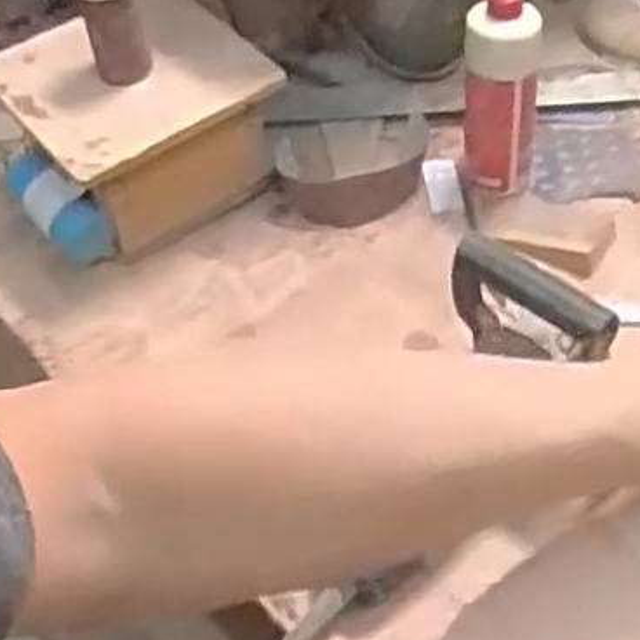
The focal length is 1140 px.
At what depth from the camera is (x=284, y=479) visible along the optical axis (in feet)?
1.160

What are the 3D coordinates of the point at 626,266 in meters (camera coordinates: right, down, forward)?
(0.273, -0.046, 0.991)

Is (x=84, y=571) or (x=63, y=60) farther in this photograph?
(x=63, y=60)

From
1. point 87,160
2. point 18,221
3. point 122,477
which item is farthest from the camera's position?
point 18,221

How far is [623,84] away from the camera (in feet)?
3.703

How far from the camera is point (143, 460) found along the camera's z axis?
0.347 metres

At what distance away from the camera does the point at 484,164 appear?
1166mm

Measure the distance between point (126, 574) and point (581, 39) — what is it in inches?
38.58

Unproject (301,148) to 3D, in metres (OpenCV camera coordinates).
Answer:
(-0.018, -0.166, 1.097)

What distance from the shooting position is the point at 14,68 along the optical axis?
990mm

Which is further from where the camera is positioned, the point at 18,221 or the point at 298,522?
the point at 18,221

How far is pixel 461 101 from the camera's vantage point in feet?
3.657

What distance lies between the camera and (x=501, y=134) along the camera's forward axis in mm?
1155

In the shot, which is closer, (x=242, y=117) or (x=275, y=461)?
(x=275, y=461)

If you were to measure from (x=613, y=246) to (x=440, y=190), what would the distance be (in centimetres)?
17.8

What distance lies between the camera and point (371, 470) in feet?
1.176

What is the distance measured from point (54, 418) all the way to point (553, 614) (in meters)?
0.198

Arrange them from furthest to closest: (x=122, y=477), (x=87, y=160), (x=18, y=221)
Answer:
(x=18, y=221), (x=87, y=160), (x=122, y=477)

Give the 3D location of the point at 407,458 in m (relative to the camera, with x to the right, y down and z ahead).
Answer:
(0.028, 0.043, 0.362)

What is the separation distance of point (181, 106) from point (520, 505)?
0.613 metres

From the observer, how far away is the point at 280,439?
1.148 ft

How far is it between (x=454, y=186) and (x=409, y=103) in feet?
0.336

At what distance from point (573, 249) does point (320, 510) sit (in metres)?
0.672
